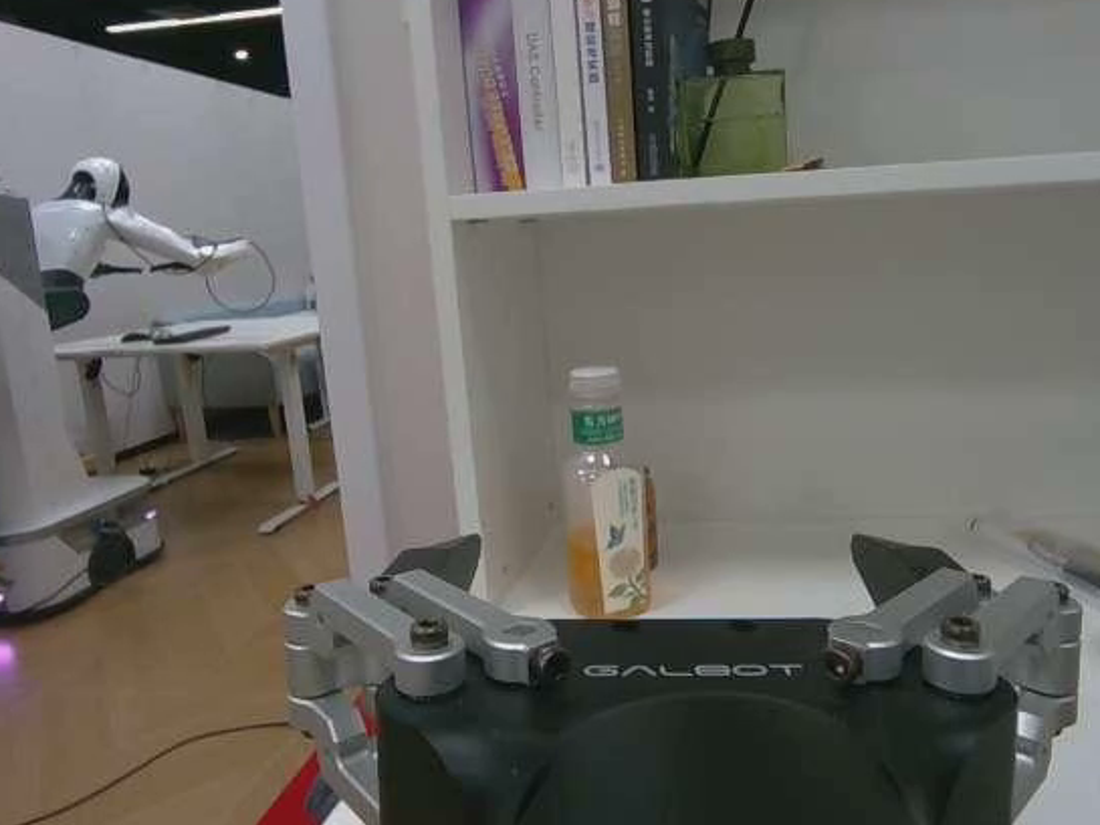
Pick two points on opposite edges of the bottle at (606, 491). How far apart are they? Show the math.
Physical span ≈ 6.5 cm
Opposite edges: (563, 494), (644, 490)
Apparent span = √((644 - 563)² + (494 - 490)²) = 81 px
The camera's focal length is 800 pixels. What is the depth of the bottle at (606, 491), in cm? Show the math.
Depth = focal length · physical span / apparent span = 800 · 6.5 / 81 = 64.2 cm
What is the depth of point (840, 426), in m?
0.82
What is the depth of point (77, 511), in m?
2.49
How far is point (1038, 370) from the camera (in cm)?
77.5
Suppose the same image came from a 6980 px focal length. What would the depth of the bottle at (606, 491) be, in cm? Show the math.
Depth = focal length · physical span / apparent span = 6980 · 6.5 / 81 = 560.1 cm
